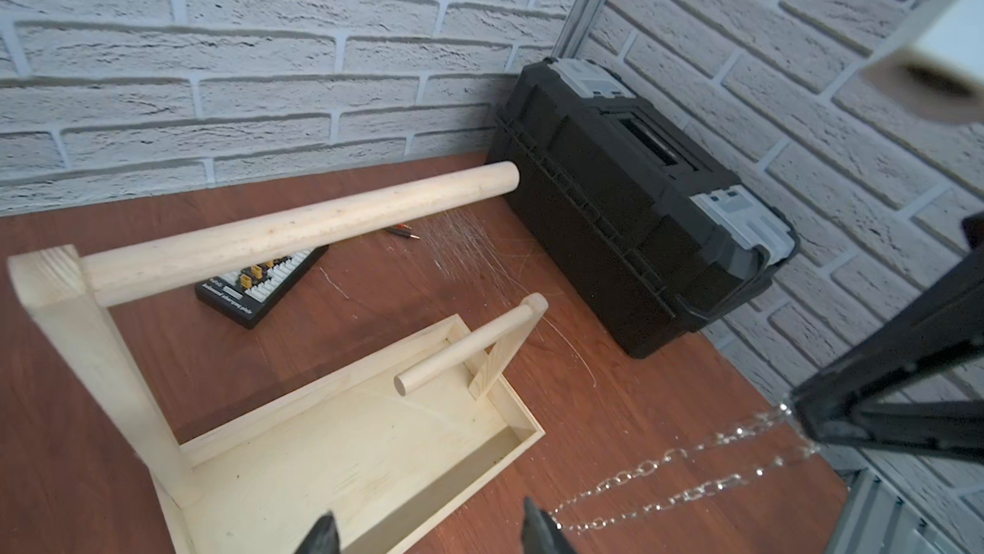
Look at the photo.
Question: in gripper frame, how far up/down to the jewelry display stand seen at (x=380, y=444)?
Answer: The up/down offset of the jewelry display stand seen at (x=380, y=444) from the tool axis, in the tool frame, is 19.6 cm down.

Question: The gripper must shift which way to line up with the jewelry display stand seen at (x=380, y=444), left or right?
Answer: To reach the jewelry display stand seen at (x=380, y=444), the hand has to go left.

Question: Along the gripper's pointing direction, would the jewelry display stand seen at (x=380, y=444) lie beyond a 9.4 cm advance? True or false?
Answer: true

